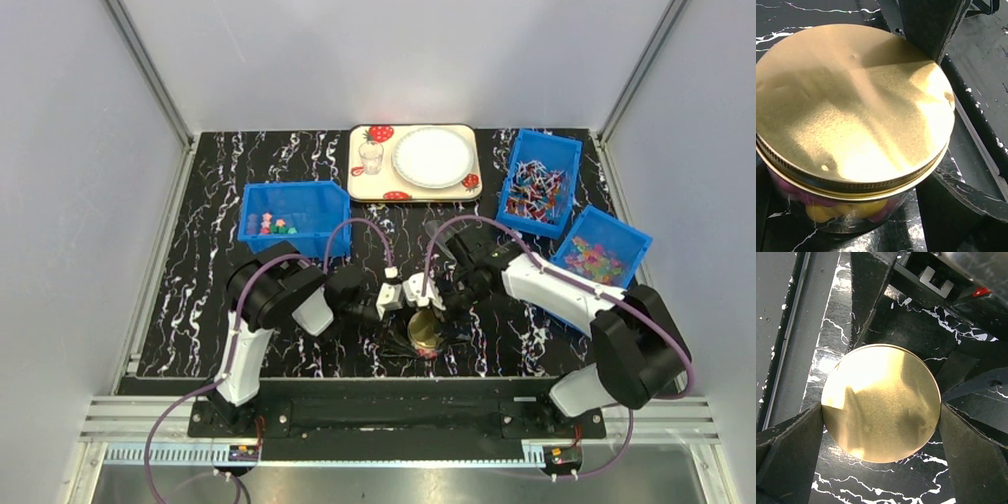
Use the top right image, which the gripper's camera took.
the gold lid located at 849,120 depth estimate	9.6 cm.
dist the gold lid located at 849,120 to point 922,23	5.8 cm.
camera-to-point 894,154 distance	9.2 cm.
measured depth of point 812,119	9.3 cm.
